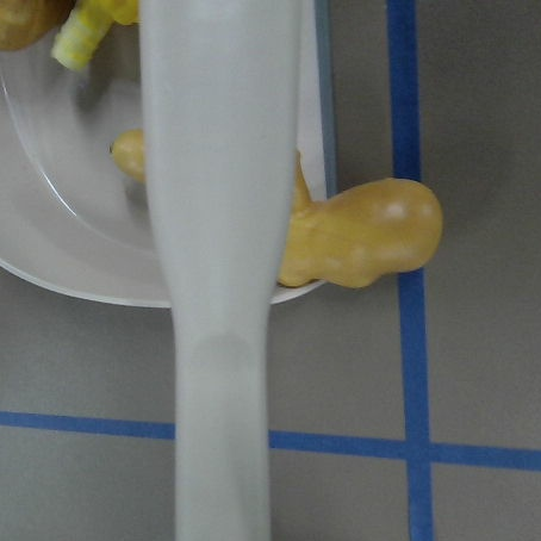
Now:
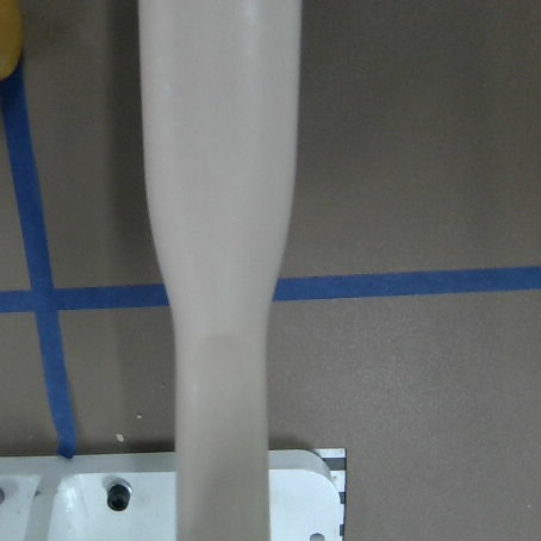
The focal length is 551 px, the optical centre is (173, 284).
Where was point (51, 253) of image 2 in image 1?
[431, 409]
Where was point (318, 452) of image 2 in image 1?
out of view
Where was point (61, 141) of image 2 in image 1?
[453, 310]
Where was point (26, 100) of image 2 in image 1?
[421, 274]
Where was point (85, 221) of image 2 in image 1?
[471, 383]
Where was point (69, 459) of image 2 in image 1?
out of view
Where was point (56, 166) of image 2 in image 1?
[445, 332]
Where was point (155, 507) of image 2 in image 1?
out of view
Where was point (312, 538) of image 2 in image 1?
out of view
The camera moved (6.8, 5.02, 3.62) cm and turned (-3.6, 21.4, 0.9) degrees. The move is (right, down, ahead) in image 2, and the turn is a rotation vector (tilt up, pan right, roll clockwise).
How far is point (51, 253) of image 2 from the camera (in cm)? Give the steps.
In image 1: (431, 409)
Lens distortion: small
With the camera's turn undone = (431, 409) rotated by (3.6, -21.4, -0.9) degrees = (208, 361)
Shift in x = 208 - 51 = 157 px
Pixels from centre = 208 - 173 = 35 px
Depth = (focal length · move right - pixels from centre · move ahead) / shift = (551 · 6.8 - 35 · 3.62) / 157 = (3746.8 - 126.7) / 157 = 3620.1 / 157 = 23.1 cm
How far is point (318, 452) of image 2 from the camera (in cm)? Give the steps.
In image 1: out of view, so can't triangulate
Depth by eye ≈ 25.7 cm
